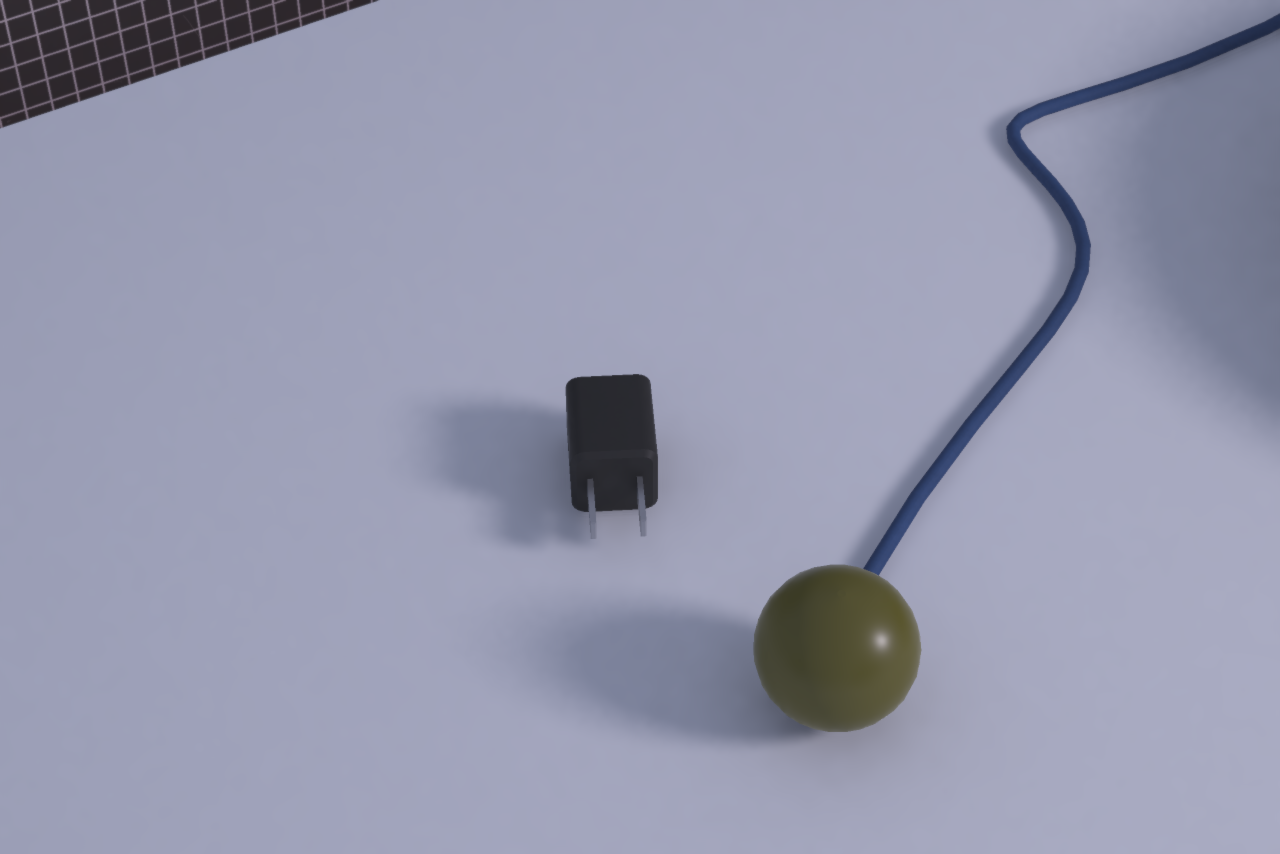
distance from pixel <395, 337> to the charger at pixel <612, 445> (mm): 91
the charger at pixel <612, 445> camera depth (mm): 639
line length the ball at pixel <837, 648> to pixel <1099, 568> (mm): 97
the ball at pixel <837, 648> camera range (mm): 577
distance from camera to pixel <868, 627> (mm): 578
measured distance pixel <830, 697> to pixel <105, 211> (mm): 285
